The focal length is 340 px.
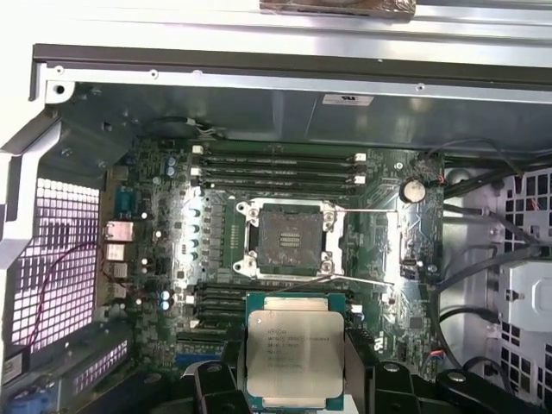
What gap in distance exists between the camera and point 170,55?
175mm

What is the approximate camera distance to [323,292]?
320 millimetres

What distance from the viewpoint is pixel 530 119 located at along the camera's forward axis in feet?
0.699

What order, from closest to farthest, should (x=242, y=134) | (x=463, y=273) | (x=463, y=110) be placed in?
(x=463, y=110) < (x=463, y=273) < (x=242, y=134)

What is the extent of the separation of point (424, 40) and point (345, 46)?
0.083m

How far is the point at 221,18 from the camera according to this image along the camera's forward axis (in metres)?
0.351

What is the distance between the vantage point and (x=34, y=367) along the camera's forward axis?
0.213 meters

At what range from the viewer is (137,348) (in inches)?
12.58

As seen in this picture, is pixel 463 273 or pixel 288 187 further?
pixel 288 187

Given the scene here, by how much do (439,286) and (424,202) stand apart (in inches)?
3.12

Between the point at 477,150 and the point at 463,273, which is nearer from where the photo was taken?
the point at 463,273

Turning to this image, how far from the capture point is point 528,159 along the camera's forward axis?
31.6cm

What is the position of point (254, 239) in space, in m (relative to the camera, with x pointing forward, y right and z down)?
(0.321, -0.020, 0.026)

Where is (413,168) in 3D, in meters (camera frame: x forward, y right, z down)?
(0.324, 0.131, -0.041)

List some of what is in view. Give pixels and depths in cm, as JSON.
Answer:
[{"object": "cpu", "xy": [295, 355], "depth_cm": 14.6}, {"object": "black square socket", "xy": [289, 237], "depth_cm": 32.0}, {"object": "green motherboard", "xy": [165, 260], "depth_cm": 32.2}]

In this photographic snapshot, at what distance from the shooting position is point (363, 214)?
0.323 m

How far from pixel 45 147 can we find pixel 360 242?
0.257 m

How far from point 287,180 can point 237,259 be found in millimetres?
88
